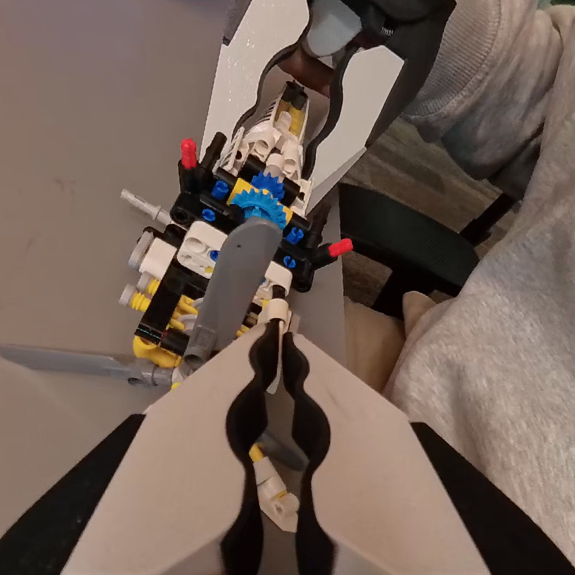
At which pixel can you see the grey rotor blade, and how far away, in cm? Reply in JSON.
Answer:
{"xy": [237, 287], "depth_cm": 12.5}

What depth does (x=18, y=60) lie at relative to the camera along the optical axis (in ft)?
0.860

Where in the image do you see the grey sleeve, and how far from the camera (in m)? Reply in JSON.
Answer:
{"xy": [494, 65], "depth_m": 0.343}

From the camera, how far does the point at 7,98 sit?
23.9 centimetres

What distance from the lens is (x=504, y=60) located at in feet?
1.136

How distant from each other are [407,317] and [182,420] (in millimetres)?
348

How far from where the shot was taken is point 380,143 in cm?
230.3

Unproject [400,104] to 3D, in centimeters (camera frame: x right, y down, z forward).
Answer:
(5.6, -8.6, 24.4)

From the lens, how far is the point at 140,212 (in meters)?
0.232

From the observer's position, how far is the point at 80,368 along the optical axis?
160 mm

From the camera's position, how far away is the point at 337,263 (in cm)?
28.5

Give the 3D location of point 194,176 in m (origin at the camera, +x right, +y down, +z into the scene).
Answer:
(-0.032, -0.036, 0.166)

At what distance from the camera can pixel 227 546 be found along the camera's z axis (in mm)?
63
